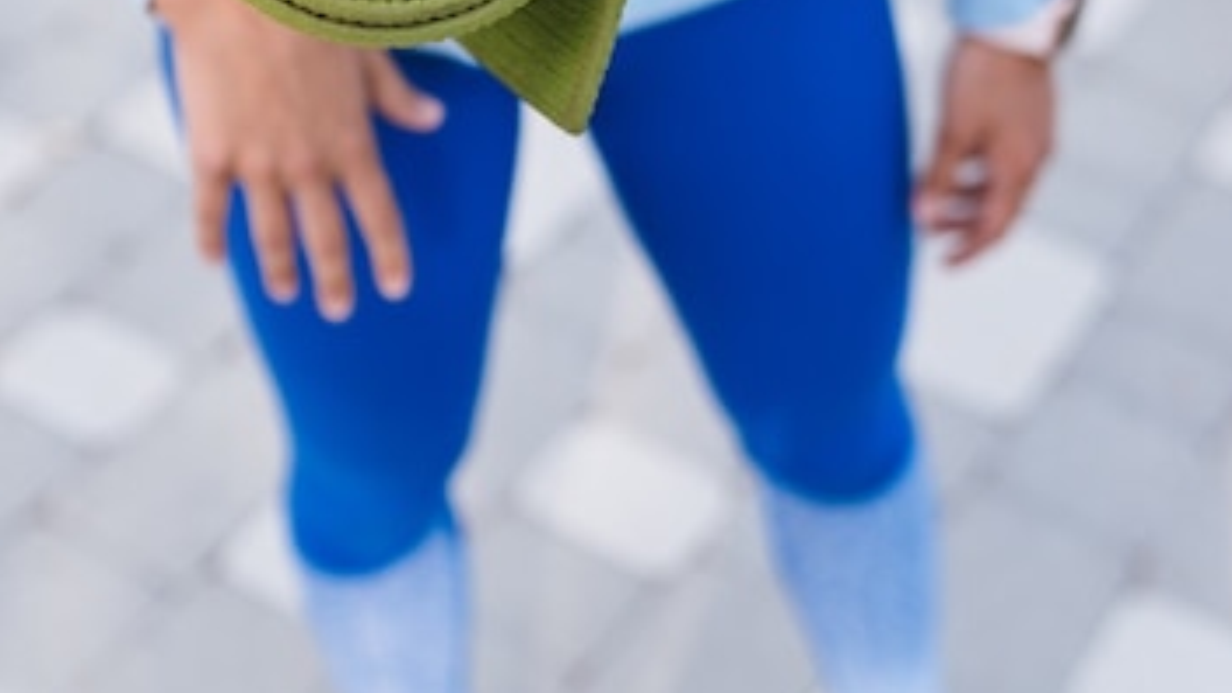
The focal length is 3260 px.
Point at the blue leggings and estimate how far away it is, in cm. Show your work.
Position in the image: (708, 215)
Edge pixels: (288, 425), (904, 124)
Size in the image = sqrt((904 - 288)^2 + (425 - 124)^2) = 686 px
Actual size ≈ 40.5 cm
Depth = focal length * actual size / size in the image = 3260 * 40.5 / 686 = 192.5 cm
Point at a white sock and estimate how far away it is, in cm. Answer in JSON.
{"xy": [869, 614], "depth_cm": 217.3}
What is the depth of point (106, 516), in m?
2.682
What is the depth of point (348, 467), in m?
2.010
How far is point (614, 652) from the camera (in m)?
2.533
